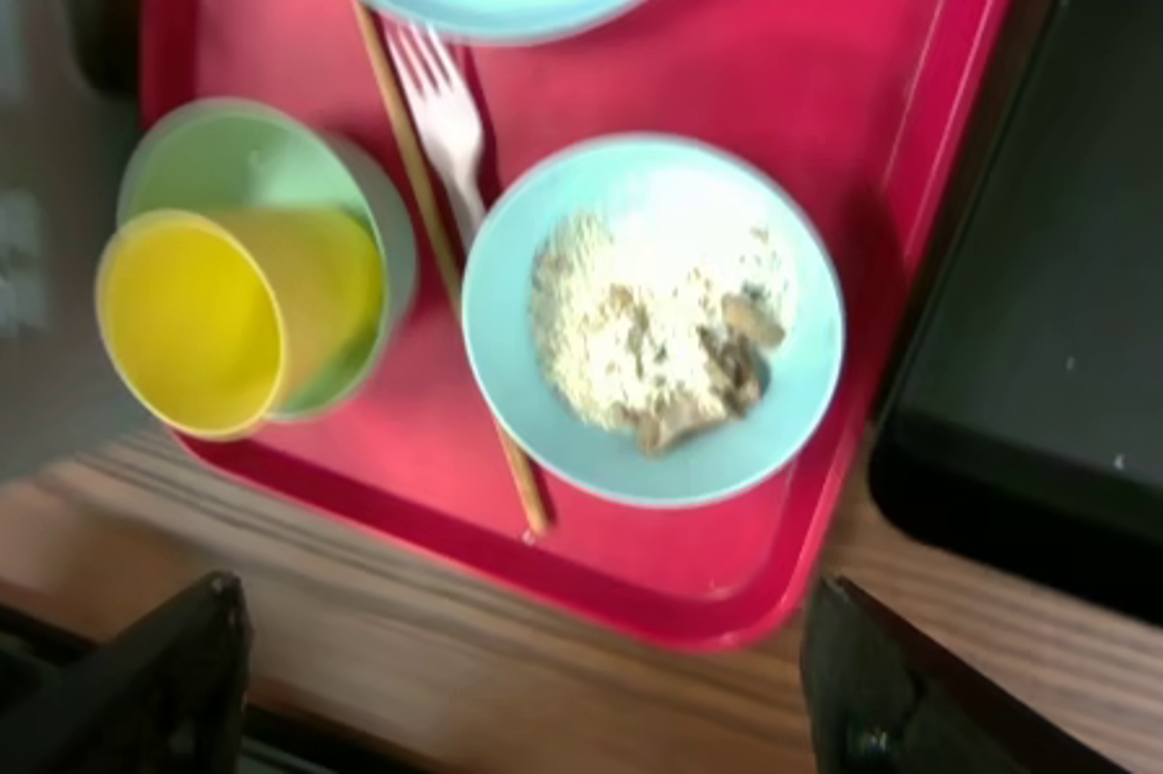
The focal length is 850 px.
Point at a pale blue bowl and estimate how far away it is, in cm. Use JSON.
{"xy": [668, 175], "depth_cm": 26.1}
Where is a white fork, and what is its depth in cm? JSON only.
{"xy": [424, 68], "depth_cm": 30.6}
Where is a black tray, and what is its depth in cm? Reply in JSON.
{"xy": [1117, 450], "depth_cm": 26.6}
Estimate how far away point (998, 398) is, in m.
0.274
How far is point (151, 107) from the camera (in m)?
0.346
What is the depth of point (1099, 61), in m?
0.239
